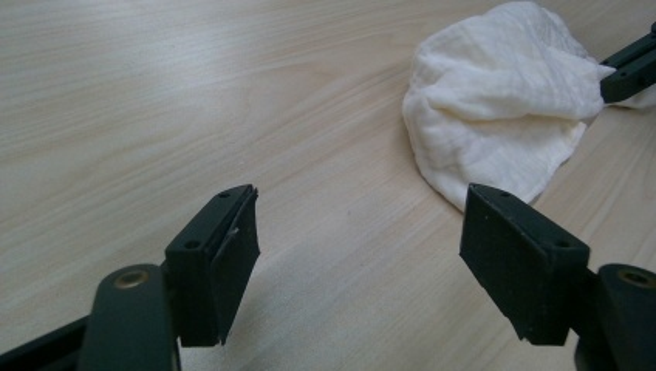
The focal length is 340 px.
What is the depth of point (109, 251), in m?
0.127
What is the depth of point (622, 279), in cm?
6.1
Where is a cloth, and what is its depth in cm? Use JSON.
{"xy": [502, 99], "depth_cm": 17.2}
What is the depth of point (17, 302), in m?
0.113
